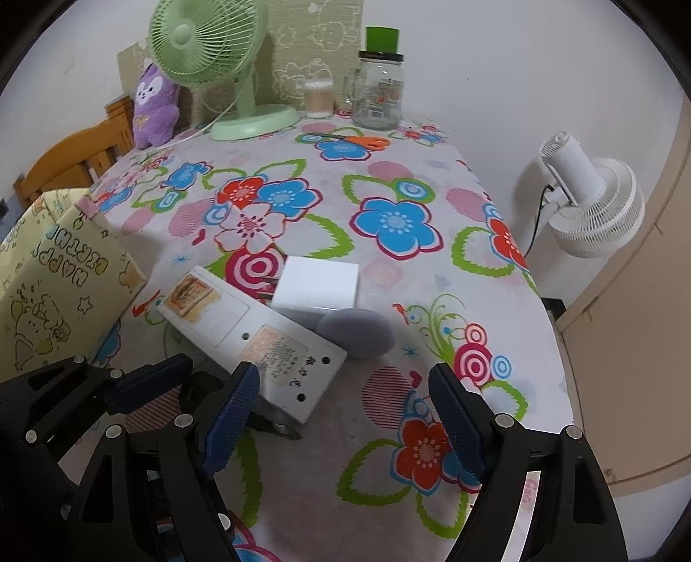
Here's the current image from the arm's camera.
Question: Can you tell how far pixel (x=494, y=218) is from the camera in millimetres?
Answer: approx. 241 mm

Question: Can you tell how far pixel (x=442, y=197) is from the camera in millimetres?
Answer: approx. 254 mm

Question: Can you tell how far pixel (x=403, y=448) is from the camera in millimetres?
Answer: approx. 119 mm

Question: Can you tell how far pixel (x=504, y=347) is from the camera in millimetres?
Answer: approx. 154 mm

